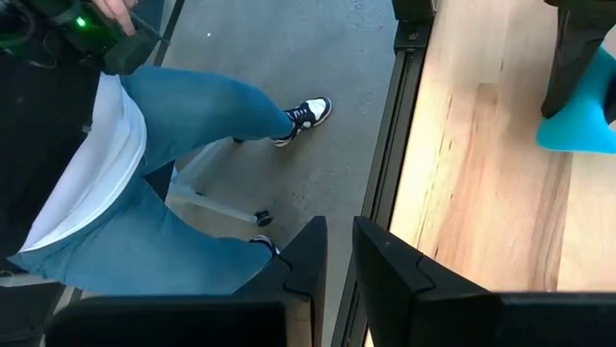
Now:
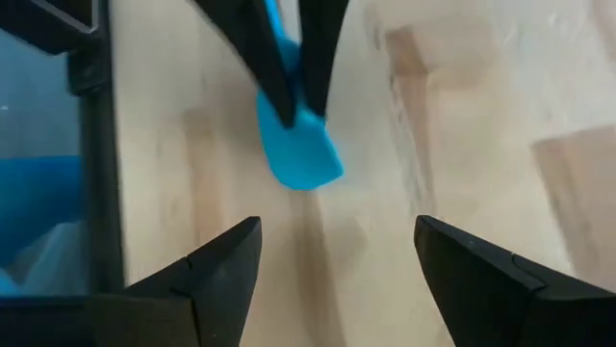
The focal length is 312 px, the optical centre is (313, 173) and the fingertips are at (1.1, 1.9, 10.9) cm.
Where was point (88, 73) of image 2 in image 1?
[413, 37]
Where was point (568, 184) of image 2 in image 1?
out of view
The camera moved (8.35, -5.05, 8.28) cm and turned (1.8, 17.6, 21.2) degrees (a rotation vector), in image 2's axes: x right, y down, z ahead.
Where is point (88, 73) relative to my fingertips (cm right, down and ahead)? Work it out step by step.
Match in image 1: (413, 37)
Lens distortion: small
With the camera's turn undone = (413, 37) rotated by (-1.8, -17.6, -21.2) degrees = (264, 43)
Parallax in x = 264 - 88 = 176 px
Pixels from centre = 264 - 313 = -49 px
Depth = (focal length * move right - pixels from centre * move ahead) / parallax = (312 * 8.35 - (-49) * 8.28) / 176 = (2605.2 - (-405.72)) / 176 = 3010.92 / 176 = 17.1 cm
Right of the camera ~ -12.5 cm
Down from the camera ~ -5.6 cm
From the fingertips = (right, down, depth) - fingertips = (-12.5, -5.6, 17.1) - (1.1, 1.9, 10.9) = (-13.6, -7.5, 6.2) cm
Would the fingertips close on that exact spot? no
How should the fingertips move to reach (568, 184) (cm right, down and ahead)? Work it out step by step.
Match in image 1: out of view, so can't triangulate
Estimated depth ~ 12.4 cm
Right of the camera ~ 10.3 cm
Down from the camera ~ 0.5 cm
From the fingertips = (right, down, depth) - fingertips = (10.3, 0.5, 12.4) - (1.1, 1.9, 10.9) = (9.2, -1.4, 1.5) cm
Would the fingertips close on that exact spot? no
